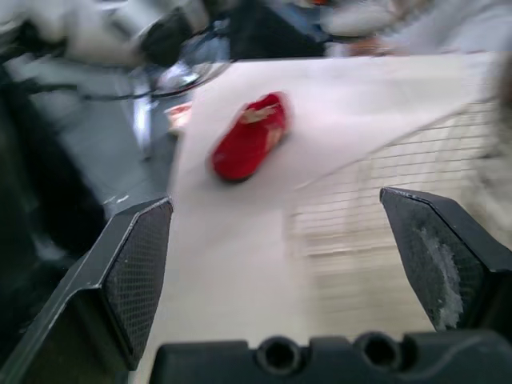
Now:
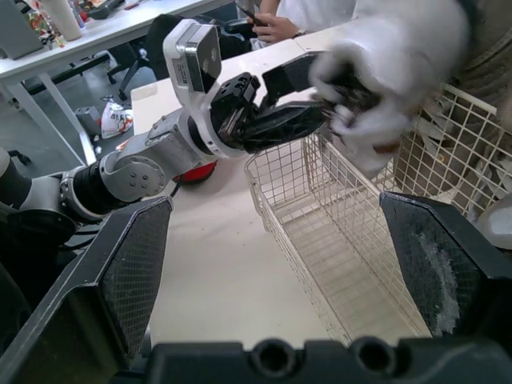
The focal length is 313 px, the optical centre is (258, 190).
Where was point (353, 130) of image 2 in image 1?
hidden
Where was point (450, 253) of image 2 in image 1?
on the gripper
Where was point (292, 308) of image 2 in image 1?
hidden
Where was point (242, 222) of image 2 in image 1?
[266, 241]
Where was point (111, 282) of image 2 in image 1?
on the gripper
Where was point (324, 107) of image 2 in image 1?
moved
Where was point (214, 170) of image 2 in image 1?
[254, 176]
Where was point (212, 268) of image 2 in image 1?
[222, 281]
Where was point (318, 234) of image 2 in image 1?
[342, 282]
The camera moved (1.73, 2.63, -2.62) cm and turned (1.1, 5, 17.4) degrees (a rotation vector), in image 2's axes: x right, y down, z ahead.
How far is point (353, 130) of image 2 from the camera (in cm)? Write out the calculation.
Match in image 1: hidden, so can't triangulate
Depth ≈ 20.2 cm
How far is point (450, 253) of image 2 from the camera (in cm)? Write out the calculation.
Match in image 1: it moves with the camera, so can't triangulate
Depth ≈ 6.6 cm
